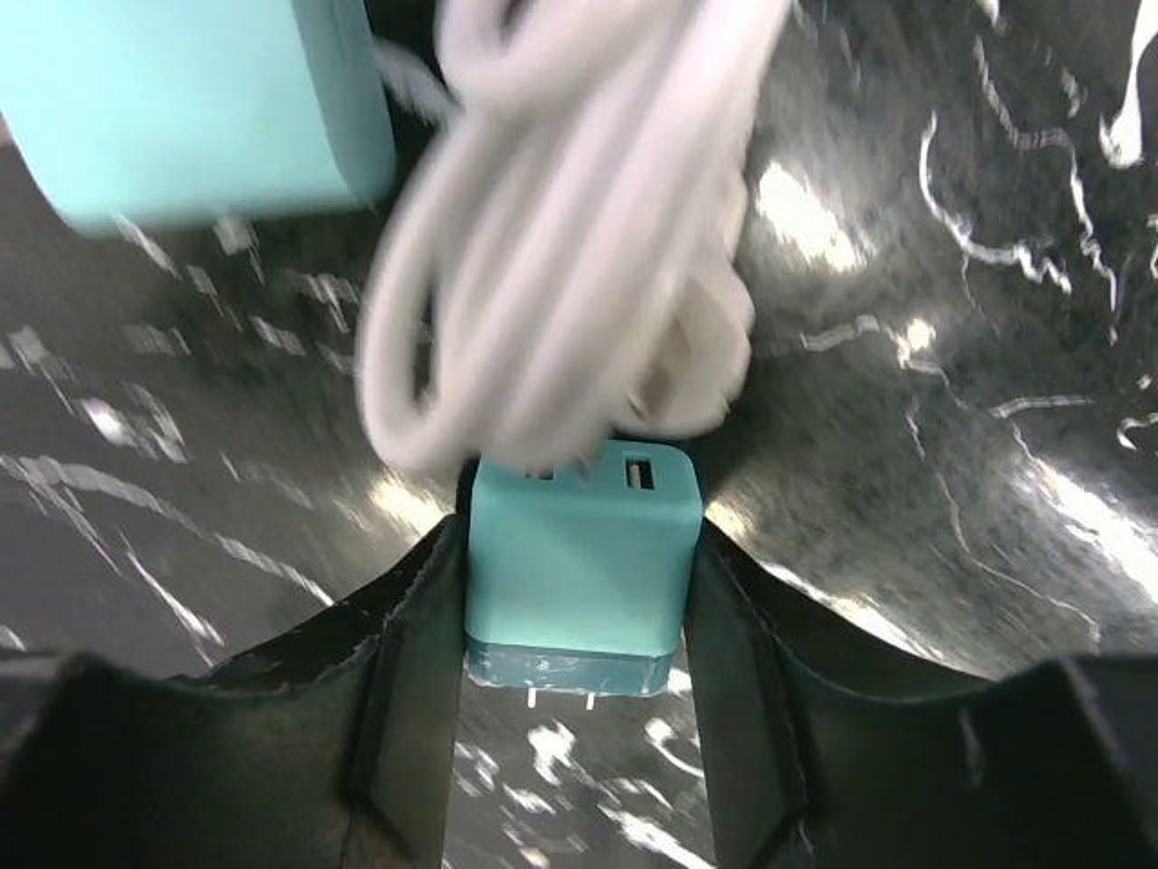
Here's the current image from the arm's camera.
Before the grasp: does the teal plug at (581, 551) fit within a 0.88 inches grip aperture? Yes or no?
no

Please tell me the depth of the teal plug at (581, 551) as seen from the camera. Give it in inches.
~4.9 inches

